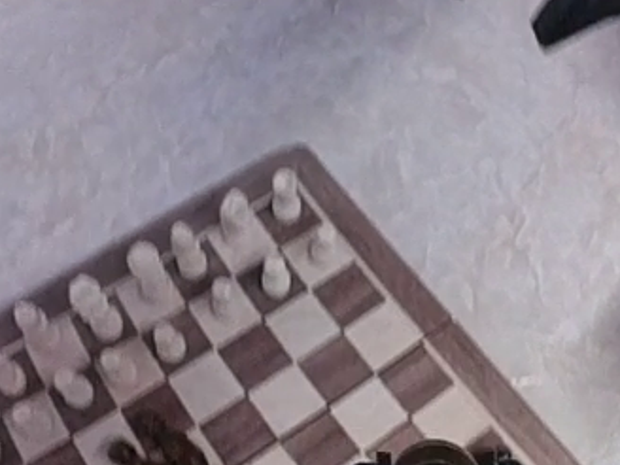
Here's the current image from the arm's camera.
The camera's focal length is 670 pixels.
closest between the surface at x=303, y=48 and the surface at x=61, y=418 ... surface at x=61, y=418
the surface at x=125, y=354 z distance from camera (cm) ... 34.9
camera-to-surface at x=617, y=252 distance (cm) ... 40.5
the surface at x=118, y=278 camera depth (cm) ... 37.0
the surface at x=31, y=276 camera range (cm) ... 39.7
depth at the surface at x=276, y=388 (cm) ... 34.2
